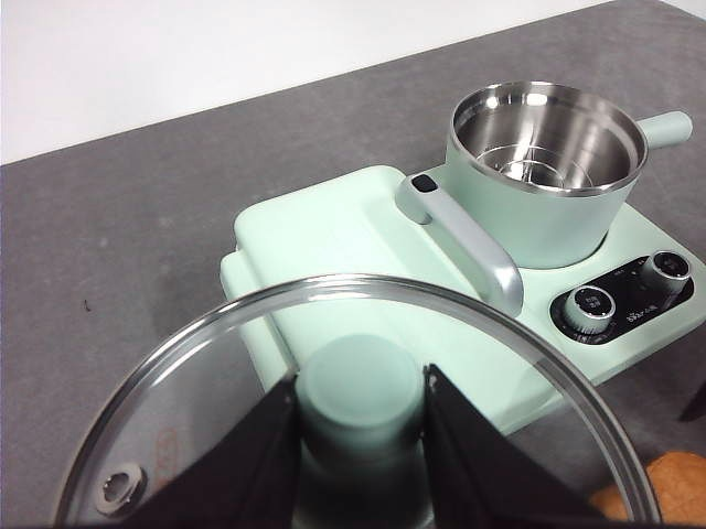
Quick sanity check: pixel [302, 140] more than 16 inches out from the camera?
Yes.
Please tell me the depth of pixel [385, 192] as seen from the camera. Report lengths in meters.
About 0.447 meters.
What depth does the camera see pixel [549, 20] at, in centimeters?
About 88.0 centimeters.
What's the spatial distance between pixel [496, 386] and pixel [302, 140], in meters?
About 0.527 meters.
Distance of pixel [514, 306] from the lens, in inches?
About 13.6 inches.
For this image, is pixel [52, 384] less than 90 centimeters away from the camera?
Yes.
